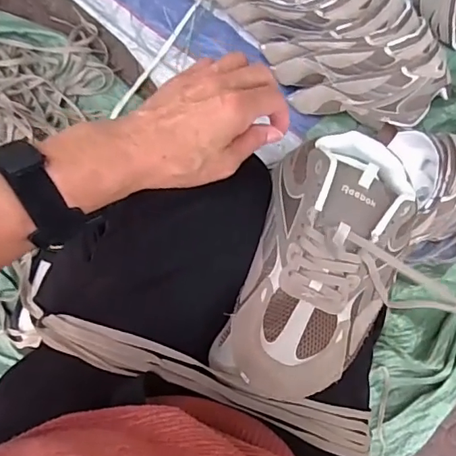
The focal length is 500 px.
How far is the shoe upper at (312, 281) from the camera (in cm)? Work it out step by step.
Opposite edges: (362, 132), (269, 397)
Actual size: about 25.3 cm
Size in the image = sqrt((362 - 269)^2 + (397 - 132)^2) = 281 px
Depth = focal length * actual size / size in the image = 500 * 25.3 / 281 = 45.0 cm
